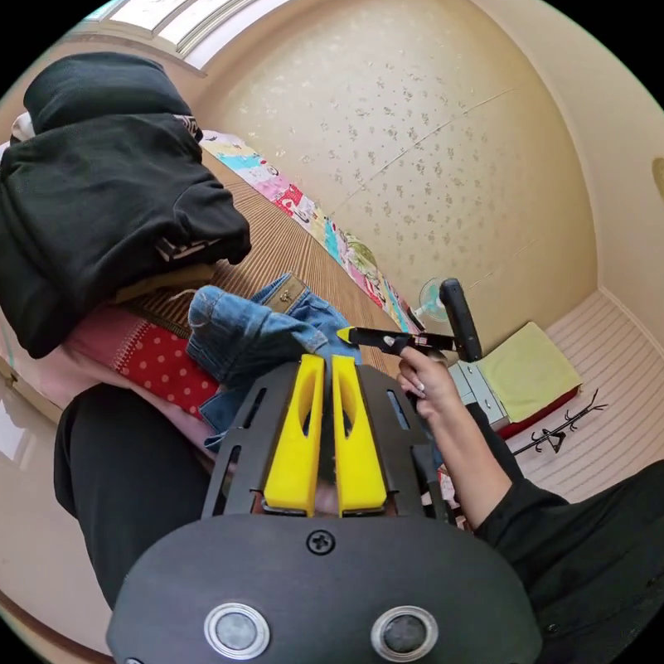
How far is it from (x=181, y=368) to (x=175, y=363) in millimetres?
11

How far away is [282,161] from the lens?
1.714 m

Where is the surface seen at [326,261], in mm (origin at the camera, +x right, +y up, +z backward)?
(-28, 351, -1146)

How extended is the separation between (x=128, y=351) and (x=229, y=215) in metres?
0.260

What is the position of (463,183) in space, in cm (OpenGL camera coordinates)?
(118.3, 138.6, -172.1)

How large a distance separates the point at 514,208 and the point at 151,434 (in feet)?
9.629

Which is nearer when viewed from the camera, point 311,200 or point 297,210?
point 297,210

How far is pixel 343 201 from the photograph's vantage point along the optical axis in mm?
1906

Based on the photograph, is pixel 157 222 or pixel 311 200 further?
pixel 311 200

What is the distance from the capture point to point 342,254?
1578 millimetres

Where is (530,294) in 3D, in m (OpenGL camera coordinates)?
(2.472, 0.543, -2.299)

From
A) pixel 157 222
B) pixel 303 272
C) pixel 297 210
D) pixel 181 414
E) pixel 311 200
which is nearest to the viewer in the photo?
pixel 157 222

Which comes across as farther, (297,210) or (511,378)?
(511,378)

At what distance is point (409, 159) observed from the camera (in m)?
1.665

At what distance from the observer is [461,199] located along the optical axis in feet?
5.933

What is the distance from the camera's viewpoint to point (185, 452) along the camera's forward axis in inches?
10.04

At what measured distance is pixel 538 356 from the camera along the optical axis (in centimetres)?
217.8

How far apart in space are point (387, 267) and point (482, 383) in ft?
5.813

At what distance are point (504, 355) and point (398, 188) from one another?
2354mm

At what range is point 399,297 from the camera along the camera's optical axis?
2236mm

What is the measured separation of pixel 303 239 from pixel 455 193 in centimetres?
166.1

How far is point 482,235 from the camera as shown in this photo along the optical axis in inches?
77.94

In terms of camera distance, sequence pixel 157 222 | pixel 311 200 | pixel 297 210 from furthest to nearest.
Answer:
pixel 311 200
pixel 297 210
pixel 157 222
